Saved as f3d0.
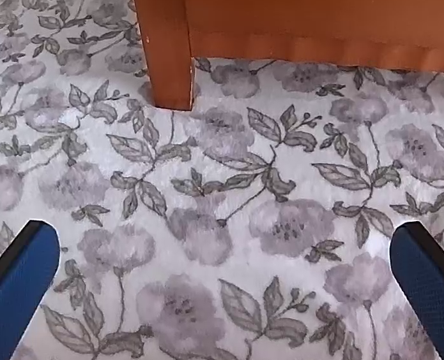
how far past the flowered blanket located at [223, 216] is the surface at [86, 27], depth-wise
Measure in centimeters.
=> 13.2 cm
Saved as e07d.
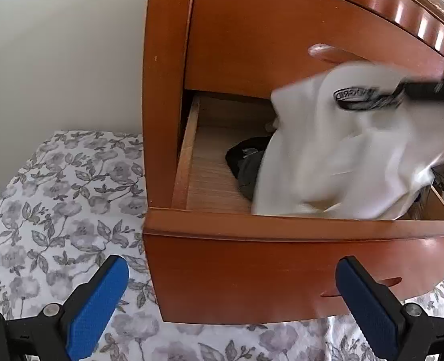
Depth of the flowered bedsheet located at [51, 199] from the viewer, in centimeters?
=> 45.9 cm
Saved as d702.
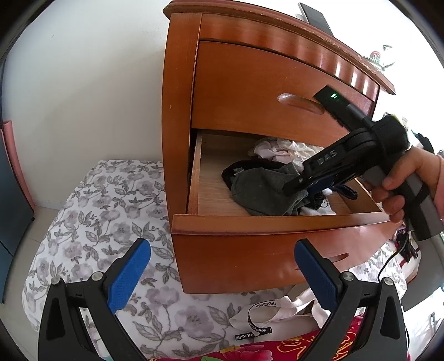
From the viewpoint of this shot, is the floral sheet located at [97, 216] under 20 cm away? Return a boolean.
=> False
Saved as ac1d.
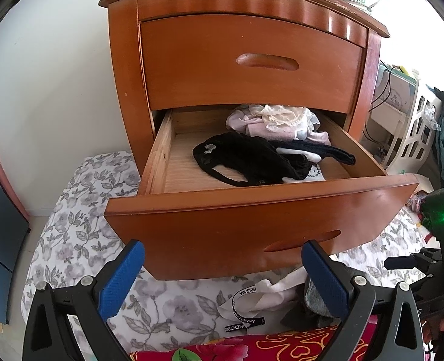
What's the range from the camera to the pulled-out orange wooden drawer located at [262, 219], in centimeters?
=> 14.3 cm
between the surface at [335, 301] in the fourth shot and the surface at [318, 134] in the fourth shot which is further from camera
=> The surface at [318, 134] in the fourth shot
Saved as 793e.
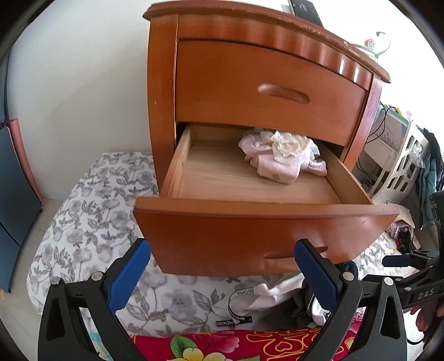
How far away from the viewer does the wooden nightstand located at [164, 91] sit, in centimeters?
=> 23.5 cm
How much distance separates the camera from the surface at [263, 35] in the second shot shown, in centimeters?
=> 23.3 cm
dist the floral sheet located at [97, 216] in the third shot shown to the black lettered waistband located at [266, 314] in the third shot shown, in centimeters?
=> 51.1 cm
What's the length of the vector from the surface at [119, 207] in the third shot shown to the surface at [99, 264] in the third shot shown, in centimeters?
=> 20.0 cm
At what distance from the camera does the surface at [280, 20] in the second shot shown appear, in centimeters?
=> 22.1 cm
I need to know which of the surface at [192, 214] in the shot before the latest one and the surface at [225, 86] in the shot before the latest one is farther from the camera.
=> The surface at [225, 86] in the shot before the latest one
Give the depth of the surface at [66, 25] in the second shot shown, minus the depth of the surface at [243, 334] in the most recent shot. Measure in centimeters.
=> 30.9 cm
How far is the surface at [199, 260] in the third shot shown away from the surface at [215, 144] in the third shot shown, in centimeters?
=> 31.1 cm
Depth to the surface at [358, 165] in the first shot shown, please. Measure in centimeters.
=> 34.1 cm
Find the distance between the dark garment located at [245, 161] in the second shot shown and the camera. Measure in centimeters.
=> 31.5 cm
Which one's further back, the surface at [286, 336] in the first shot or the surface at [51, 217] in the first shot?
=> The surface at [51, 217] in the first shot
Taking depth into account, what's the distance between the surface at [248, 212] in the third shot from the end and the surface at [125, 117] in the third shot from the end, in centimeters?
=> 61.6 cm
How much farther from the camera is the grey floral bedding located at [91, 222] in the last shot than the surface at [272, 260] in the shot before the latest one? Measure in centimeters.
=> 20.0 cm
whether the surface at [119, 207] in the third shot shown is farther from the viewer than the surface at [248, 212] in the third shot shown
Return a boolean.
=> True
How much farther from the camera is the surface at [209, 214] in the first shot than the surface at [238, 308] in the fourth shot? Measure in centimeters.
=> 7.5 cm
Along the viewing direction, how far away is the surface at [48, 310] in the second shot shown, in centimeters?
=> 6.2 cm
